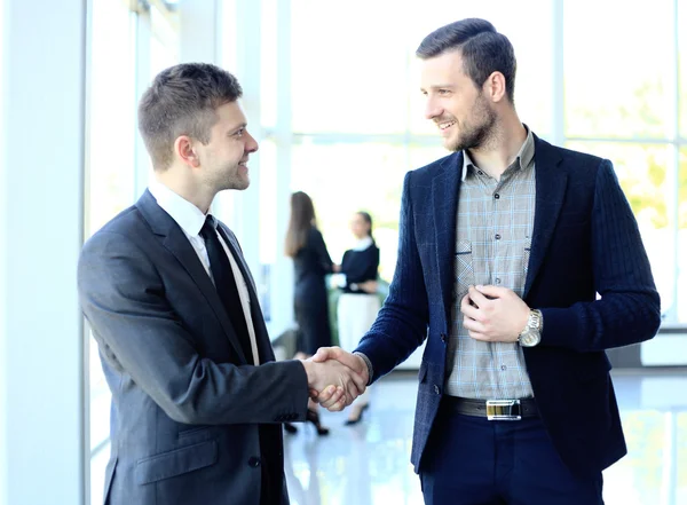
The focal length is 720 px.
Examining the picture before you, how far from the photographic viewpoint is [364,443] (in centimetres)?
527

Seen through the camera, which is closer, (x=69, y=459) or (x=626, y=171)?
(x=69, y=459)

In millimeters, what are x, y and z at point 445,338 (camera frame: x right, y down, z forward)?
(257, 215, 1809)

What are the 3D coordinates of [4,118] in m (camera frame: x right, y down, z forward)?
(-0.86, -0.34, 1.84)

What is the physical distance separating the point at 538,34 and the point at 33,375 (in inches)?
340

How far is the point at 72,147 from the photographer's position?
76.8 inches

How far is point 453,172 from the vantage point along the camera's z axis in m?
1.92

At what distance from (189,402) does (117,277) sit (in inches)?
11.7

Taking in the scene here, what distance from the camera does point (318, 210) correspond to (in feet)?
29.1

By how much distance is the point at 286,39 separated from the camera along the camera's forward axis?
8703mm

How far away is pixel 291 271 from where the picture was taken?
28.4 ft

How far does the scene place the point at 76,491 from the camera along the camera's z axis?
2027mm

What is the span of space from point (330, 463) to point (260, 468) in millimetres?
3266

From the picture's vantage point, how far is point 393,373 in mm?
8469

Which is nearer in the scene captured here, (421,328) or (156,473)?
(156,473)

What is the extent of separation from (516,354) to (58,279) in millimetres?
1225

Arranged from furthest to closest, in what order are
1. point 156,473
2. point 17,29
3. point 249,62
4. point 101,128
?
point 249,62 > point 101,128 > point 17,29 > point 156,473

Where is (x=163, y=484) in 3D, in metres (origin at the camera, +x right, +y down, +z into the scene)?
(-0.38, 0.48, 1.50)

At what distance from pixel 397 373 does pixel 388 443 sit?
10.7ft

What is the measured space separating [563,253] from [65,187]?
131 cm

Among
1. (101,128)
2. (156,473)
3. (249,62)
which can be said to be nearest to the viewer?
(156,473)

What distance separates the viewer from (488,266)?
6.03 ft
